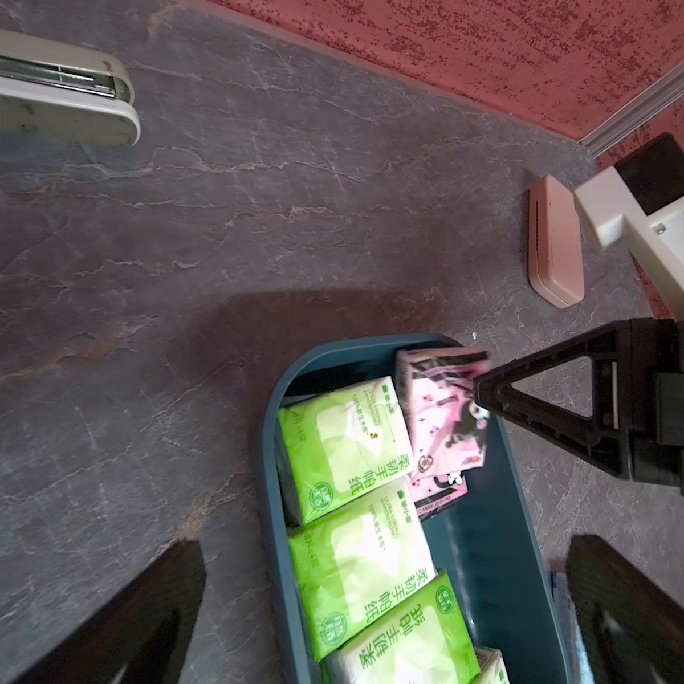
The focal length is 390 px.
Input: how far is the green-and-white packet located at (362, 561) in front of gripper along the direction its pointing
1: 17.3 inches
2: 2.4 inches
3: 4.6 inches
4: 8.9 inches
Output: 2
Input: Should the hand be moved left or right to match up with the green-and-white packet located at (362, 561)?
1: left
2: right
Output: 1
